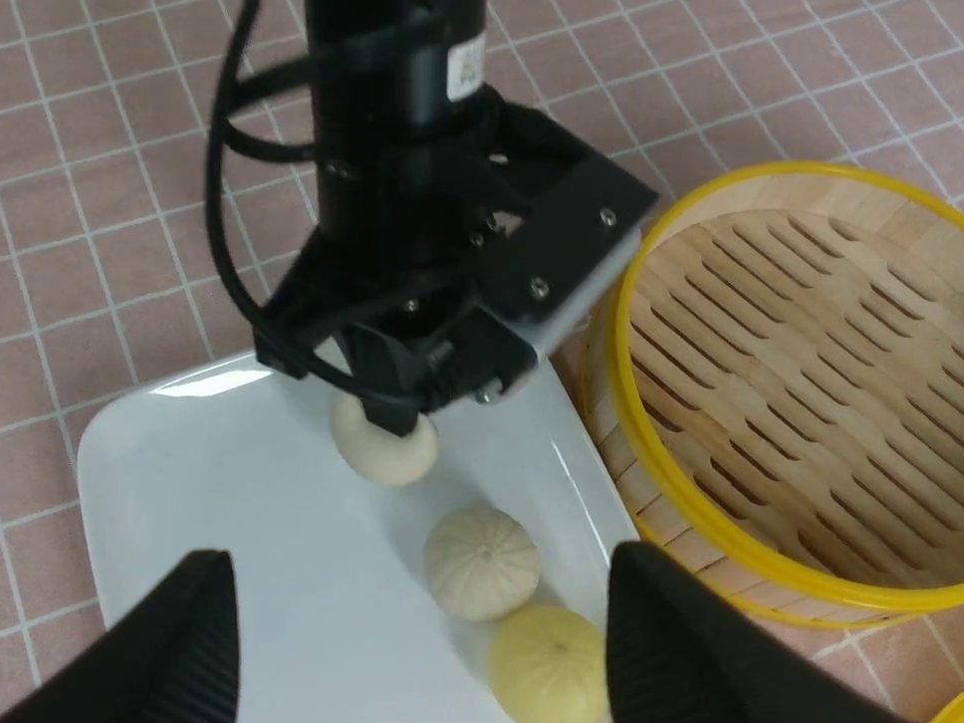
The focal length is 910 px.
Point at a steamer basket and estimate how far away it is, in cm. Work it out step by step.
Pixel: (791, 403)
Endpoints: (792, 163), (792, 622)
Size in pixels = 622 − 163 = 459 px
Real size ≈ 22.8 cm
Depth = focal length × real size / size in pixels = 910 × 22.8 / 459 = 45.2 cm
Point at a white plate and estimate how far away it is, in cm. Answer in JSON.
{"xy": [216, 473], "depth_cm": 44.7}
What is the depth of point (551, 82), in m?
0.567
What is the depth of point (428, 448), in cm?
41.2
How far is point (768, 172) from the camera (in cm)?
46.7
